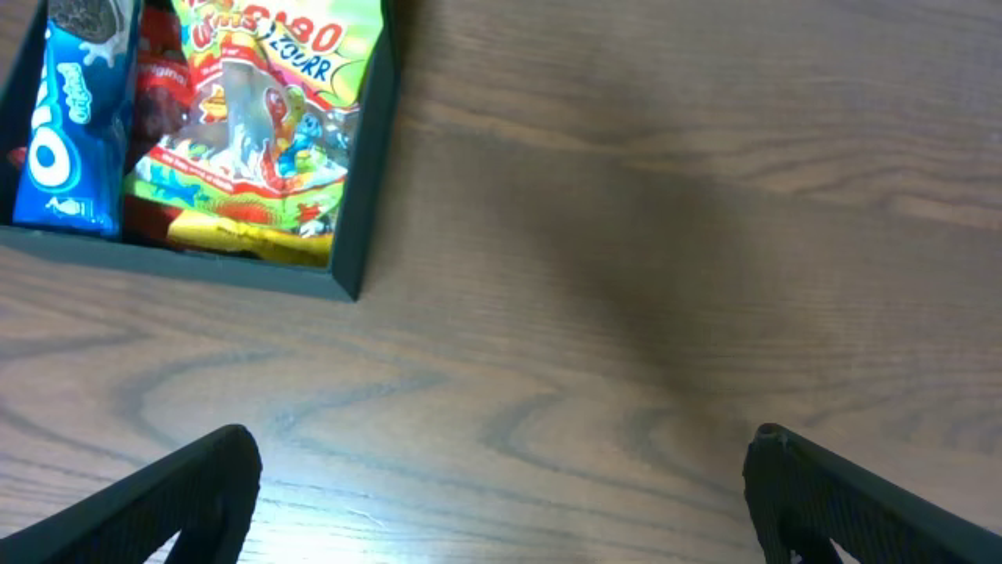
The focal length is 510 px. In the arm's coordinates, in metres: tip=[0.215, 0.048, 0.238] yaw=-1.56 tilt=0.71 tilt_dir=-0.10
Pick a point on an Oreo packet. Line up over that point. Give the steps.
Oreo packet: at (82, 118)
Going straight down, the gripper lands at: (459, 435)
Gap right in the picture: about -0.207 m
Gap up in the picture: about 0.161 m
Picture right, in the arm's axes = (cos(yaw), sin(yaw)) = (cos(-1.56), sin(-1.56)) = (0.011, -1.000)
Picture up, in the arm's axes = (-sin(yaw), cos(yaw)) = (1.000, 0.011)
Move = gap right * picture right + gap up * picture up = -0.207 * (0.011, -1.000) + 0.161 * (1.000, 0.011) = (0.159, 0.209) m
New position = tip + move = (0.215, 0.048) + (0.159, 0.209) = (0.374, 0.257) m
Length of the move = sqrt(0.159^2 + 0.209^2) = 0.263 m
Lined up already (within 0.02 m)? 0.263 >= 0.02, so no
